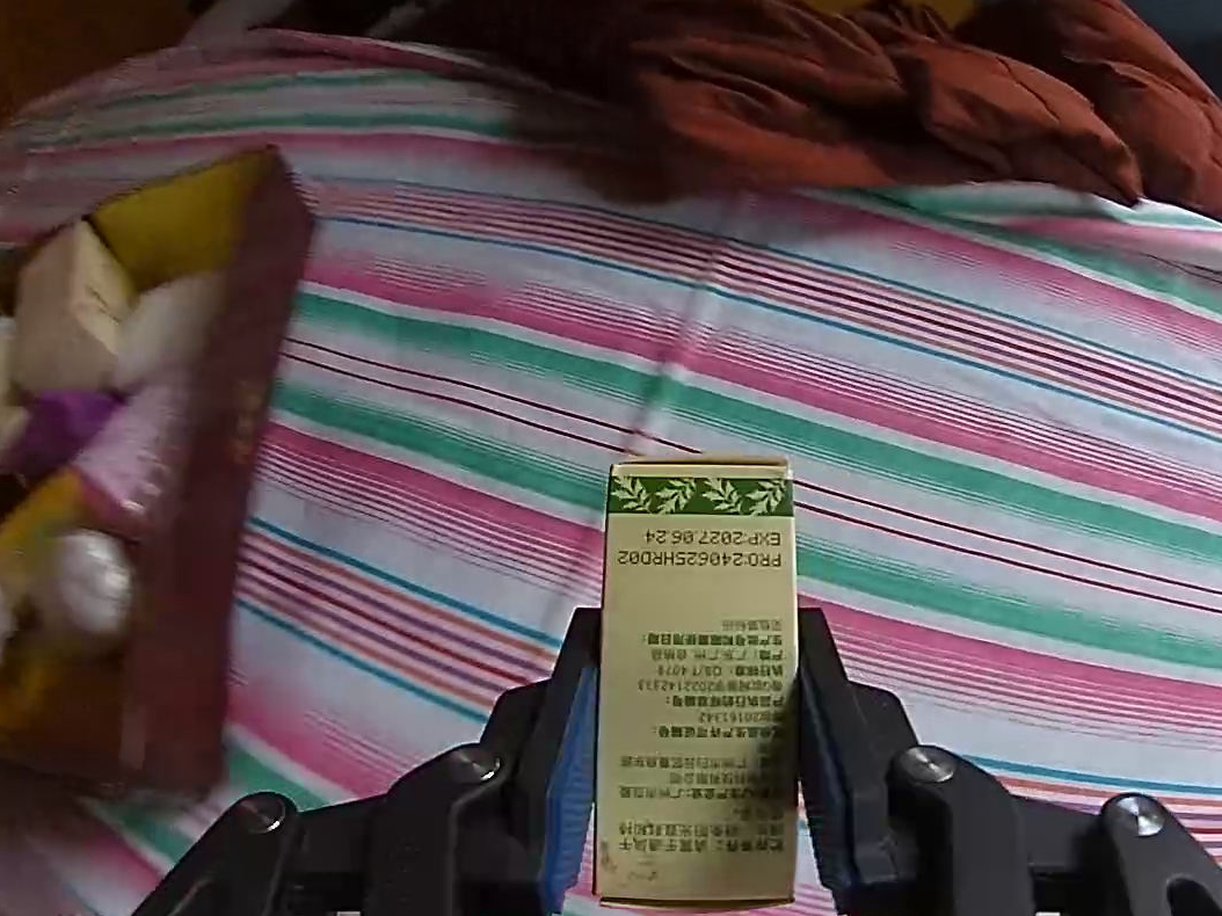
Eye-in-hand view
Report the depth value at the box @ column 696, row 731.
Its depth is about 0.096 meters.
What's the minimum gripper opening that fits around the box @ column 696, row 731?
About 0.028 meters across.
